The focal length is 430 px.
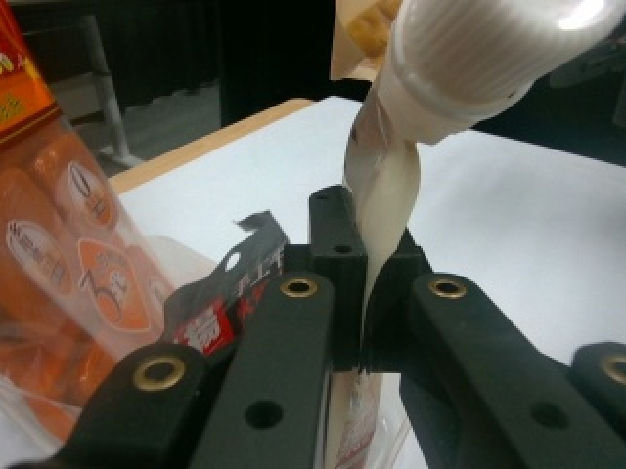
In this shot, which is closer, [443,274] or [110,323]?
[443,274]

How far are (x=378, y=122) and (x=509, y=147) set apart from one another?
562mm

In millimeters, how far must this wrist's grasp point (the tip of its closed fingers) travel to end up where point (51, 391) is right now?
132

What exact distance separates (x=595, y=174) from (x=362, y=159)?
0.55 meters

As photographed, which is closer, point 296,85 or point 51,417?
point 51,417

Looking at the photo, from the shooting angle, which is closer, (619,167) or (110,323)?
(110,323)

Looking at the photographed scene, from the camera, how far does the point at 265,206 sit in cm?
44.8

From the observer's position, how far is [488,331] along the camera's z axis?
0.07 metres

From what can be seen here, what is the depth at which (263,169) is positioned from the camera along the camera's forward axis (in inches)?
20.28

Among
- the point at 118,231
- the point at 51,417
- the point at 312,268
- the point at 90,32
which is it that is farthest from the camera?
the point at 90,32

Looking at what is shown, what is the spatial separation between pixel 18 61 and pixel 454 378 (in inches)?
10.01

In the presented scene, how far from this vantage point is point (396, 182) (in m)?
0.09

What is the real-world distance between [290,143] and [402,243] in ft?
1.64

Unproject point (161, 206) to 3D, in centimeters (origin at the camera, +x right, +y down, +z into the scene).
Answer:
(-15.7, -2.9, 44.2)

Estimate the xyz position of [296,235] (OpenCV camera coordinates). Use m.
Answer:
(-0.016, 0.001, 0.406)

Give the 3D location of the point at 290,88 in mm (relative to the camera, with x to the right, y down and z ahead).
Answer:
(-76, -502, 1462)

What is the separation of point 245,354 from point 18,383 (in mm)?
132

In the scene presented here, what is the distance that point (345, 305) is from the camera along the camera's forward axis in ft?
0.29

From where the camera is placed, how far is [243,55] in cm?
147.1

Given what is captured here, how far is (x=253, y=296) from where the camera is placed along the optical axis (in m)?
0.18

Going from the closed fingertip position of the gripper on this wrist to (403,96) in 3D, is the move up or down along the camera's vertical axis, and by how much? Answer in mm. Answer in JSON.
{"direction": "up", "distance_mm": 28}

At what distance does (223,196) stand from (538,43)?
1.367 feet

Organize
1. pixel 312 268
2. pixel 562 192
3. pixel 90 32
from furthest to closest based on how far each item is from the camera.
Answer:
pixel 90 32, pixel 562 192, pixel 312 268

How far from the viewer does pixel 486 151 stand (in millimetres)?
573

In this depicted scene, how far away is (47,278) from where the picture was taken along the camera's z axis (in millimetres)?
168

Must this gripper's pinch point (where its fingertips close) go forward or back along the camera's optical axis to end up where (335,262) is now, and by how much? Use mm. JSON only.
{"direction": "back", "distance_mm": 26}

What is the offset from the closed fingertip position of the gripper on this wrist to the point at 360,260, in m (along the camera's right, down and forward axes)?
(-0.002, 0.003, -0.025)
